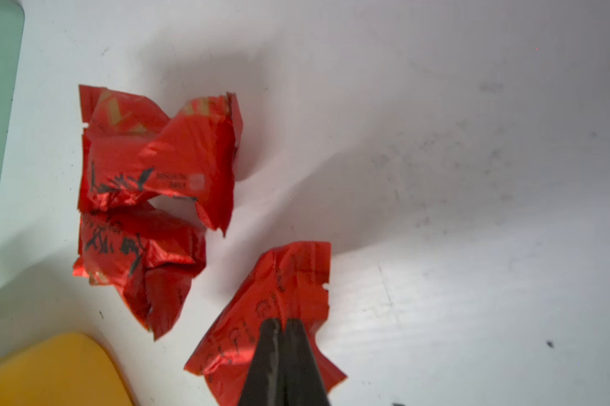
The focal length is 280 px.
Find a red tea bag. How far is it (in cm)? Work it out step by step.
Position in the image: (139, 249)
Endpoints: (79, 232), (189, 289)
Size in pixels = √((189 − 79)² + (289 − 232)²) = 124 px
Physical size ≈ 5.5 cm
Depth = focal length × physical size / size in pixels = 280 × 5.5 / 124 = 12.4 cm
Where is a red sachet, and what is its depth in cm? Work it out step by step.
Position in the image: (151, 154)
Endpoints: (83, 155), (234, 163)
Size in pixels = √((234 − 83)² + (163 − 155)²) = 151 px
Physical size ≈ 6.0 cm
Depth = focal length × physical size / size in pixels = 280 × 6.0 / 151 = 11.1 cm
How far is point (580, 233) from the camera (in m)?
0.096
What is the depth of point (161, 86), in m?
0.150
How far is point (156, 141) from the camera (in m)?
0.106
